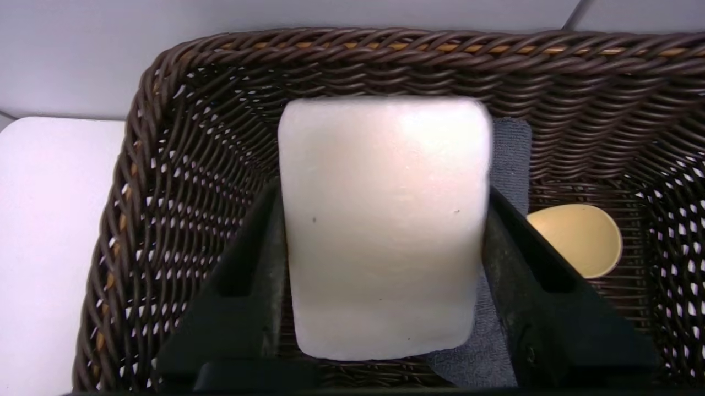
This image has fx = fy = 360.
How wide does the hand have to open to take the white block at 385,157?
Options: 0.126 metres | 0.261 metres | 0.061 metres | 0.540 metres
0.061 metres
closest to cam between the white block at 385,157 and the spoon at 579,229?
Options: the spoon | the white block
the white block
